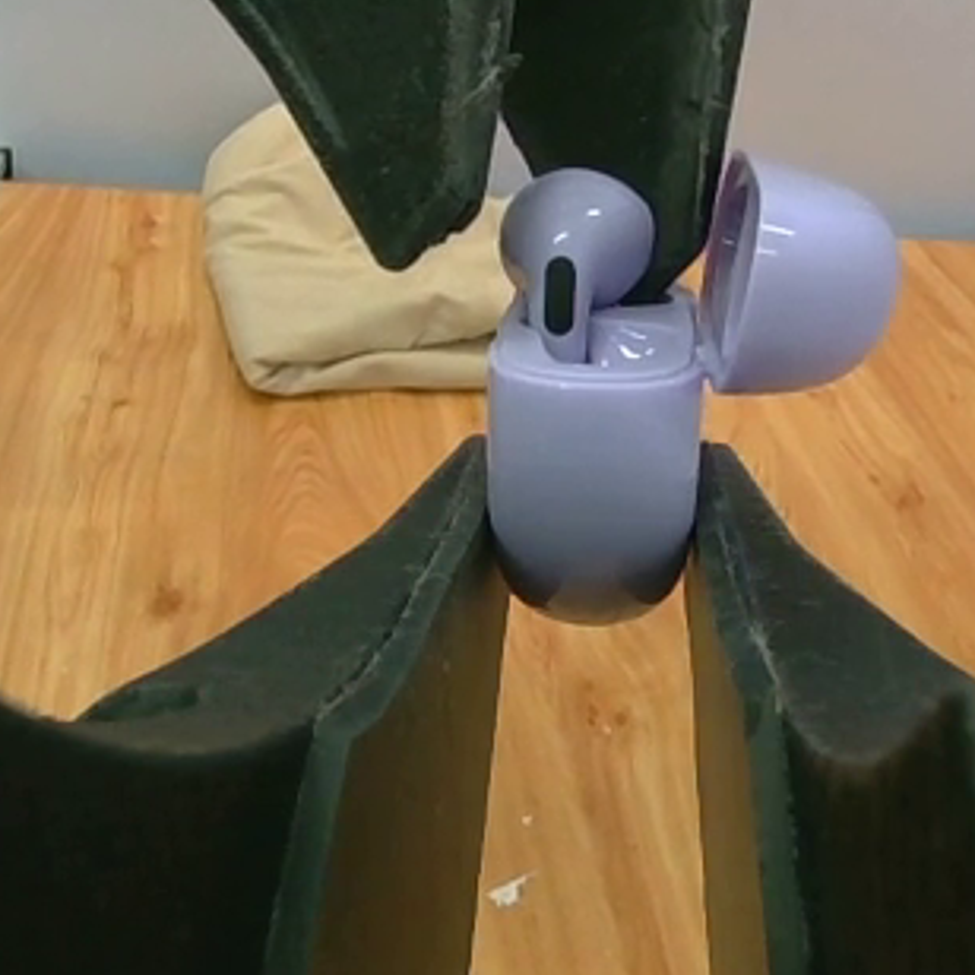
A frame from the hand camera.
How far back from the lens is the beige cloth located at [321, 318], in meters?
It's roughly 0.61 meters from the lens.

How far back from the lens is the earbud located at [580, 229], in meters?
It's roughly 0.12 meters from the lens.

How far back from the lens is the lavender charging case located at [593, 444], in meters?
It's roughly 0.11 meters from the lens.

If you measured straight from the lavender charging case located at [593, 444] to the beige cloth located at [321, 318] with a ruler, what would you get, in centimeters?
About 52 centimeters apart.

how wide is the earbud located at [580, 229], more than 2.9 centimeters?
no

